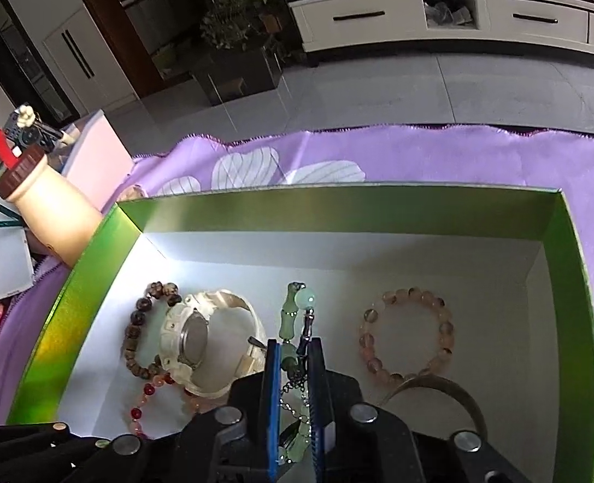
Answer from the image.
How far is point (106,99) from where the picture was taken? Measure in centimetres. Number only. 227.9
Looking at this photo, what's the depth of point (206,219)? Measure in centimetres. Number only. 20.7
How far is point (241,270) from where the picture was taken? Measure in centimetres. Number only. 23.7
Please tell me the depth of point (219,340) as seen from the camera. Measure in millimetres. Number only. 202
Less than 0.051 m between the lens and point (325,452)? no
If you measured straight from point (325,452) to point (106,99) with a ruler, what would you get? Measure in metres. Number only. 2.984
